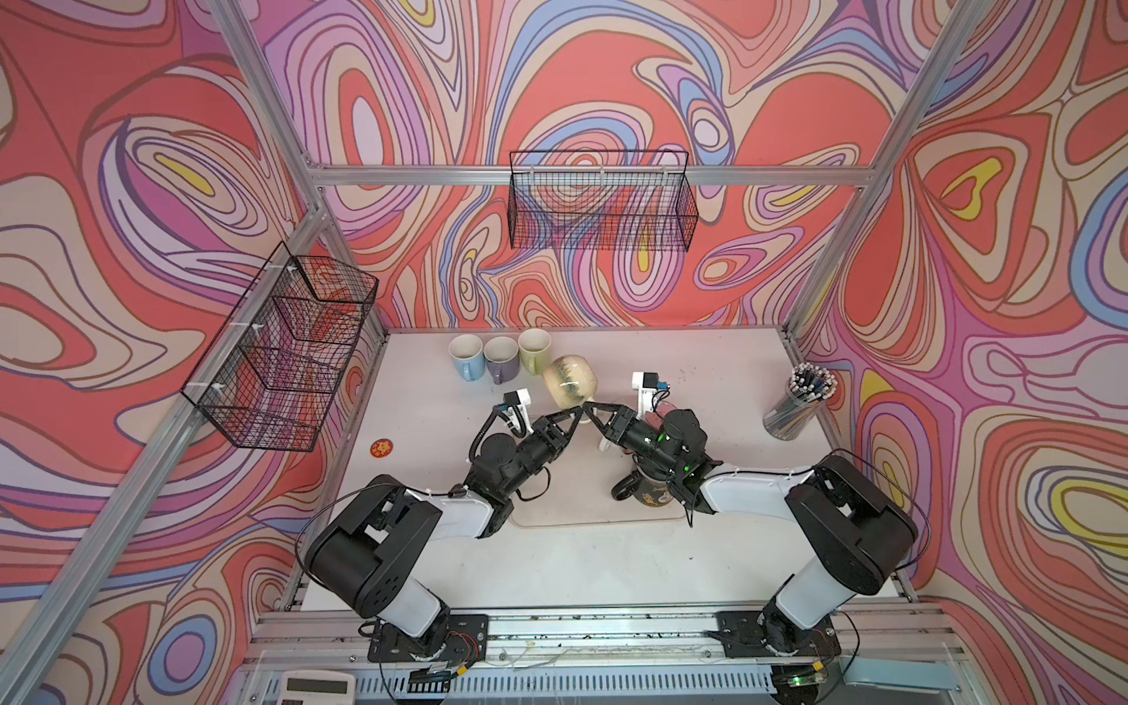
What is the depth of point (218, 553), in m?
0.69
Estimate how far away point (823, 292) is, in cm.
113.3
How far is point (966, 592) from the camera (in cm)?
72.4
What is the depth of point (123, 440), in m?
0.55
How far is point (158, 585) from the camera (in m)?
0.59
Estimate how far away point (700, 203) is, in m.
0.99
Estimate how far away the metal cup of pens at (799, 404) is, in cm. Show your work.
Opposite edges: (777, 439), (821, 369)
Actual size ≈ 19.3 cm
Size in pixels = sqrt((821 - 777)^2 + (439 - 369)^2) = 83 px
Focal length ≈ 430 px
Depth = focal length * actual size / size in pixels = 430 * 19.3 / 83 = 100.0 cm
